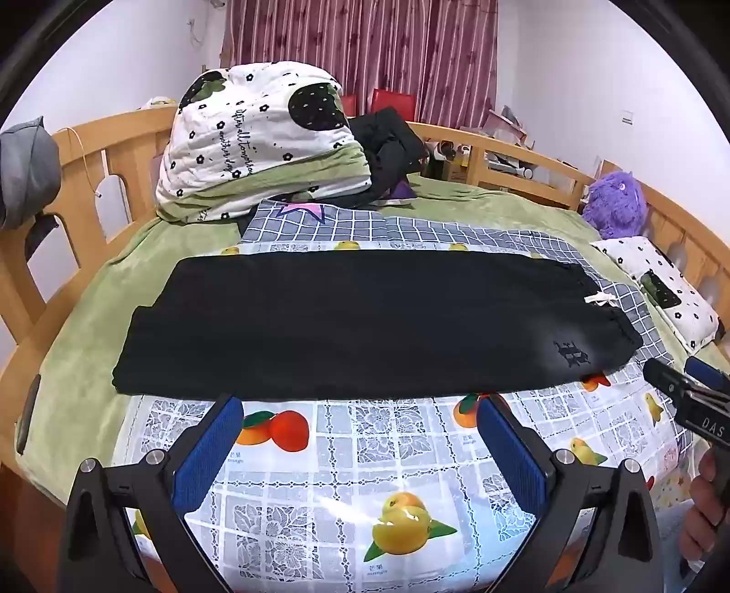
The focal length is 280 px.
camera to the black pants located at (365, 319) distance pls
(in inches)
approximately 15.3 inches
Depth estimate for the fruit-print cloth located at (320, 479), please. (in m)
approximately 0.235 meters
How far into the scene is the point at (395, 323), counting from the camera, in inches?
approximately 15.2 inches
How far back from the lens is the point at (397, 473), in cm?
approximately 24.6 centimeters
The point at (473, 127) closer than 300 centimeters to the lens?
yes
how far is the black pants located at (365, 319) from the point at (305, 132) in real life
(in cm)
approximately 53.3 centimeters
